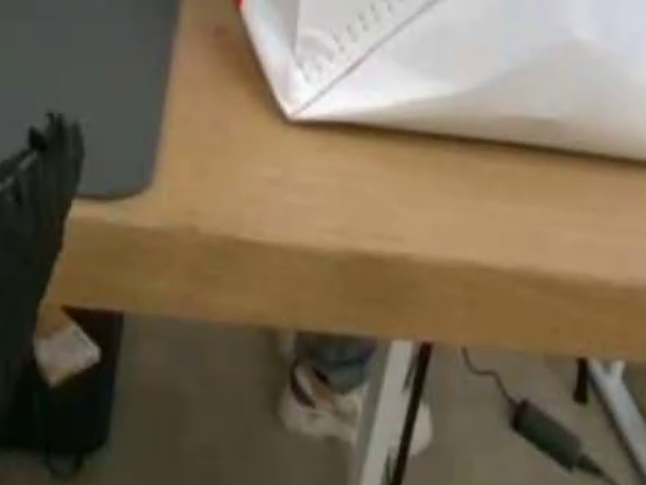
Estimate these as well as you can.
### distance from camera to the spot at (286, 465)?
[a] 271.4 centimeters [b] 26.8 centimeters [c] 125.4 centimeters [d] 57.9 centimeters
[c]

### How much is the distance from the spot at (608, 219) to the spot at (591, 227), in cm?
1.1 centimeters.

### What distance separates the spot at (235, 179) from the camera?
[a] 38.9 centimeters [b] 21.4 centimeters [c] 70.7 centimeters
[b]

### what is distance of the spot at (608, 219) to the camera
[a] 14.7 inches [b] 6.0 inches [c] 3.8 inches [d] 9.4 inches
[d]

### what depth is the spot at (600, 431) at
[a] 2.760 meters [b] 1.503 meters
[b]

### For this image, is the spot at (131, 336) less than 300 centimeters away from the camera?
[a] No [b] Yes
[b]

